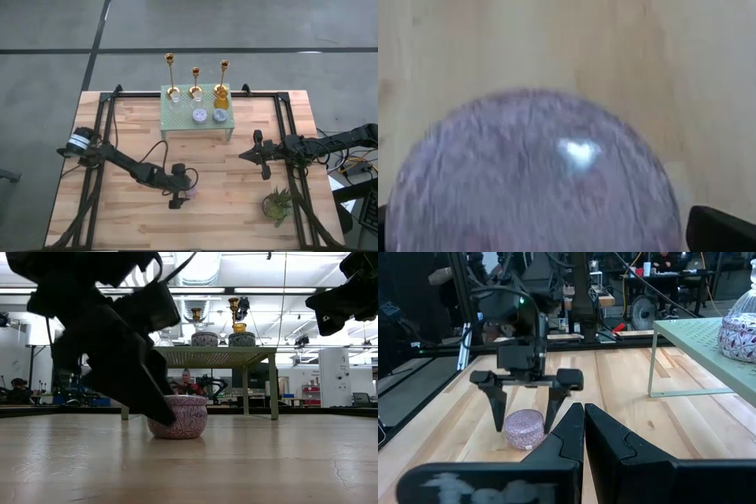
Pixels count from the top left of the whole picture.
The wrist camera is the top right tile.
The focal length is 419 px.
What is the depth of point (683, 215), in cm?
14.4
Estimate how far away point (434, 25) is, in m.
0.17
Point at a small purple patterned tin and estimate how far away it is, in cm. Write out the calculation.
Position in the image: (531, 235)
Edge pixels: (386, 234), (680, 234)
Span in the image = 680 − 386 = 294 px
True span ≈ 6.1 cm
Depth = focal length × true span ÷ span in the image = 419 × 6.1 ÷ 294 = 8.7 cm
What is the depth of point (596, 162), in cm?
8.8
